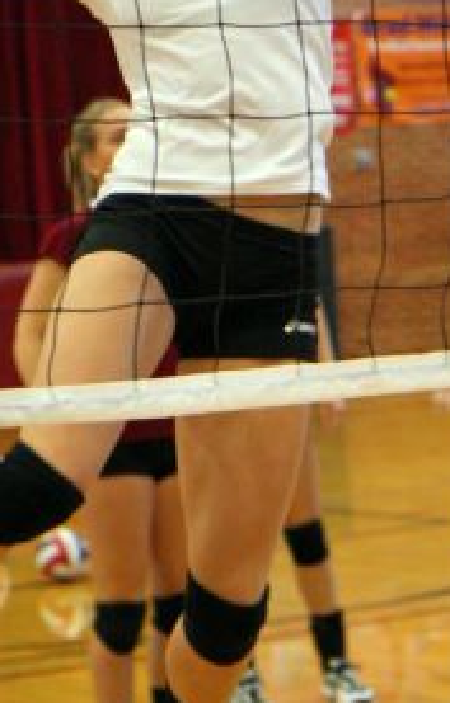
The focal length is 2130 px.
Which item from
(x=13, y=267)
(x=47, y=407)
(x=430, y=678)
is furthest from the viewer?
(x=13, y=267)

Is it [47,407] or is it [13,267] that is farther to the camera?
[13,267]

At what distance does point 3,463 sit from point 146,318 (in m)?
0.31

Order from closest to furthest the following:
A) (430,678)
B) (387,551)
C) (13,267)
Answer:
(430,678)
(387,551)
(13,267)

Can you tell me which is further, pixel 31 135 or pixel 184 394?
pixel 31 135

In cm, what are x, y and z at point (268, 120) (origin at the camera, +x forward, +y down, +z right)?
(329, -36, 7)

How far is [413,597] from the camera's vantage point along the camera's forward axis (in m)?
7.50

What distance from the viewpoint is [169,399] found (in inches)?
126

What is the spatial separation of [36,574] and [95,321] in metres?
5.33

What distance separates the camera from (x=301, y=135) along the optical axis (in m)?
3.33

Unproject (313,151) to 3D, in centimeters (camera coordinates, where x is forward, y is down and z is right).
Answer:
(336, -32, 14)

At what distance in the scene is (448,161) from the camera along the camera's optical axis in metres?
16.4

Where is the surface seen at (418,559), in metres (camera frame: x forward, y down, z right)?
(8.27, 0.81, 0.75)

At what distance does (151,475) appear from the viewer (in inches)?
191

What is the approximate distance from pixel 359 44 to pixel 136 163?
40.9 ft

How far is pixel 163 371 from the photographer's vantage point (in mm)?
5102

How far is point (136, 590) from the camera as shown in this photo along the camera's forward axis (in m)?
4.86

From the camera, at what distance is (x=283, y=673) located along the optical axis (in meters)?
6.45

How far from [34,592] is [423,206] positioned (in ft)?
28.0

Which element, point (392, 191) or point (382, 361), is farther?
point (392, 191)

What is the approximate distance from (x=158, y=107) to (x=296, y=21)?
26cm

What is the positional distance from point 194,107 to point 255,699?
2894mm
